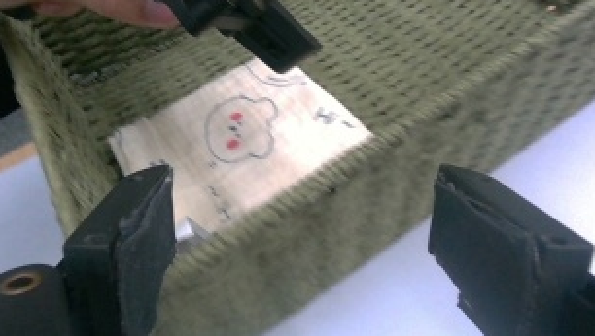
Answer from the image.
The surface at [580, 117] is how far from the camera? Its depth is about 29.2 cm.
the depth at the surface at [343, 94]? Somewhere near 31.8 cm.
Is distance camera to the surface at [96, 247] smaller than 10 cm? Yes
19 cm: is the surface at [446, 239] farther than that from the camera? No
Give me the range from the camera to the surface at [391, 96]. The surface at [391, 96] sits about 31.2 cm away.
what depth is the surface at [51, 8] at Roughly 19.6 cm.
